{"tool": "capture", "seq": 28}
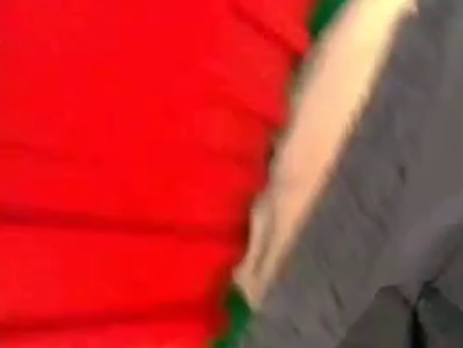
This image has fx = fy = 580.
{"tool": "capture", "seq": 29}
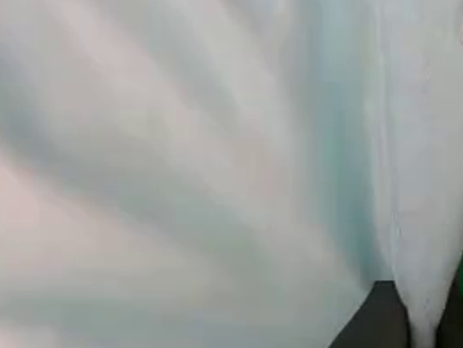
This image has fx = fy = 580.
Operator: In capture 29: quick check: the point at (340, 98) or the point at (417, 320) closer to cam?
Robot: the point at (417, 320)
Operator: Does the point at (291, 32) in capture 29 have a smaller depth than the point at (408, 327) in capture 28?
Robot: no
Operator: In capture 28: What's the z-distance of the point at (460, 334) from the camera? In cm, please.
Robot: 7.6 cm
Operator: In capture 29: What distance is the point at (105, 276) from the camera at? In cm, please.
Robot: 16.3 cm
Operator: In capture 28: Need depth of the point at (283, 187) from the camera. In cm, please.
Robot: 24.4 cm
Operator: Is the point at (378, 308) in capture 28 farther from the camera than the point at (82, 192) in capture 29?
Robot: no
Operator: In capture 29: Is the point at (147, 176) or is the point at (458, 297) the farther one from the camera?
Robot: the point at (147, 176)
